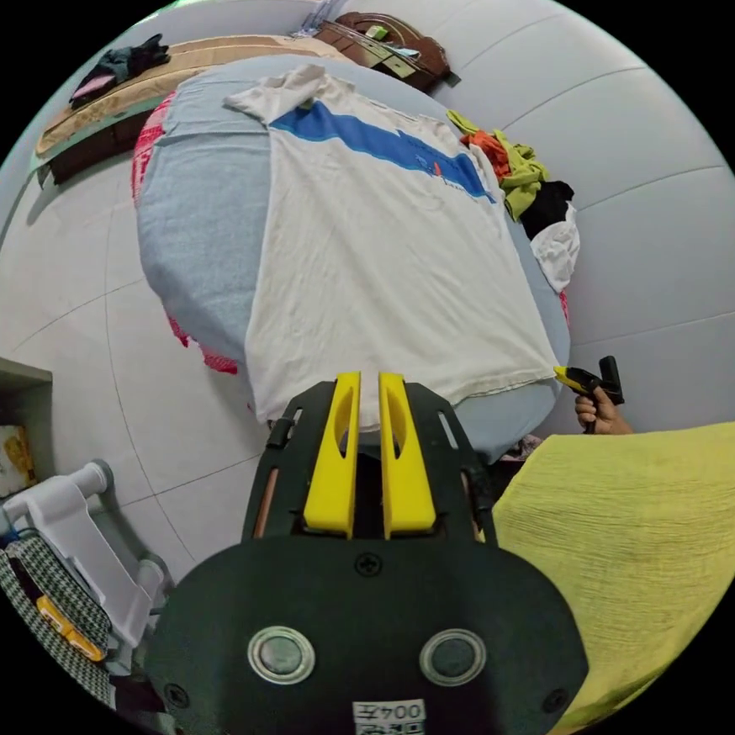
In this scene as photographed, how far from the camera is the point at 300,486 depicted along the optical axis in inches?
2.63

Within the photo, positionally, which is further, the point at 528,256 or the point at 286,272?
the point at 528,256

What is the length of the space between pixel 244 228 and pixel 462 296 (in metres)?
0.305

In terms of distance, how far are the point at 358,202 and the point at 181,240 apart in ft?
0.719

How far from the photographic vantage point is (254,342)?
18.9cm

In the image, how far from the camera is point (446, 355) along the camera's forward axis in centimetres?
29.6

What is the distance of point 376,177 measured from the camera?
0.983 feet

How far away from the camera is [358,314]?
24.5 centimetres

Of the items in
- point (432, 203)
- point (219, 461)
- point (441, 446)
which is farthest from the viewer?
point (219, 461)

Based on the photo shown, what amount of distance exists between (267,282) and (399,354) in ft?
0.510

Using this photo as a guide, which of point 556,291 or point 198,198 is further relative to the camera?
point 556,291

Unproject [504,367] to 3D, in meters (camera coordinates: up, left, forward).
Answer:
(0.003, -0.231, 0.363)

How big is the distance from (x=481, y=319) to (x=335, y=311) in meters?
0.245

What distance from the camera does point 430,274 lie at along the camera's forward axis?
311 mm

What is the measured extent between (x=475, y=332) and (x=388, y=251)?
0.175 meters

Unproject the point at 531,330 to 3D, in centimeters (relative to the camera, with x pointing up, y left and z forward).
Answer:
(8.4, -34.9, 43.6)

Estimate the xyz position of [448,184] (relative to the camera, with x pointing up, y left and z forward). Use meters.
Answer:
(0.391, -0.170, 0.404)

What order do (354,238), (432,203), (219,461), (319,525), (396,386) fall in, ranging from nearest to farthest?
(319,525)
(396,386)
(354,238)
(432,203)
(219,461)

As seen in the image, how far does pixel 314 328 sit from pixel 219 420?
87.9cm

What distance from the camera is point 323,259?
9.26 inches

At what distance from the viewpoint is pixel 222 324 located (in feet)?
0.600

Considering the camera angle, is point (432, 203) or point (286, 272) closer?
point (286, 272)

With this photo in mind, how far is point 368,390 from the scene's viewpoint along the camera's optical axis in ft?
0.764
